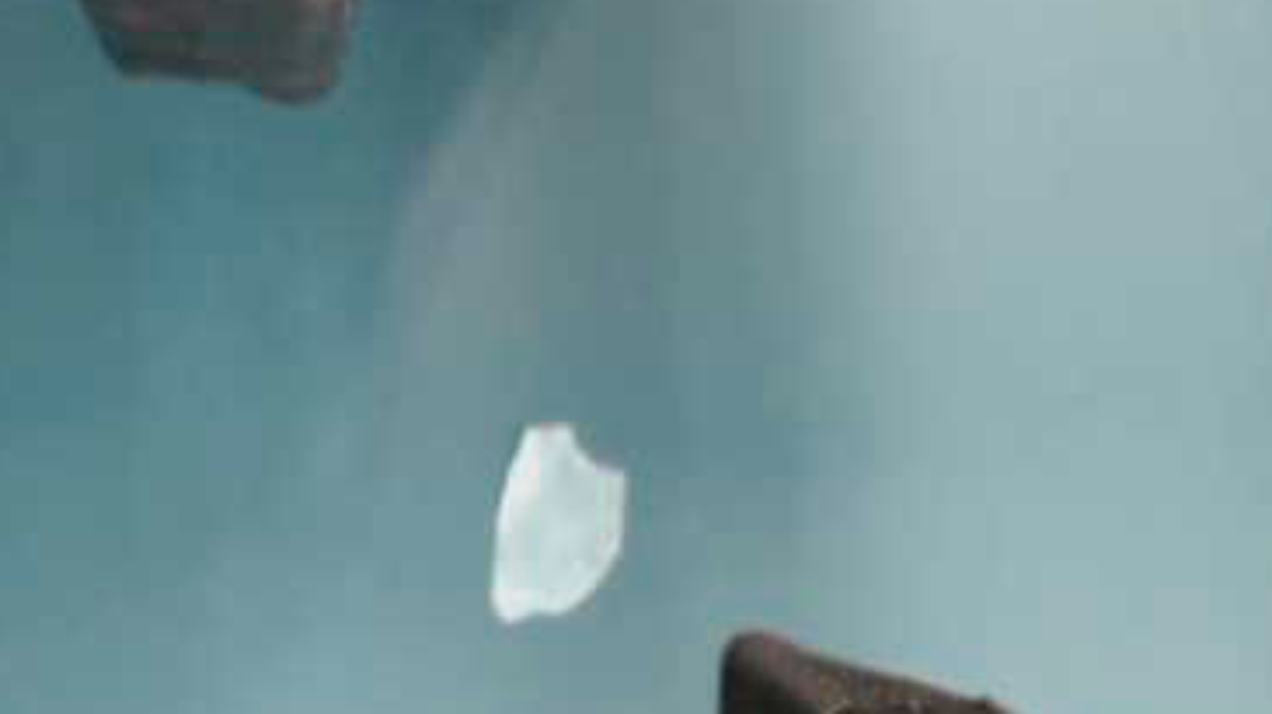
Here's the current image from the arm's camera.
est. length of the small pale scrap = 2 cm.
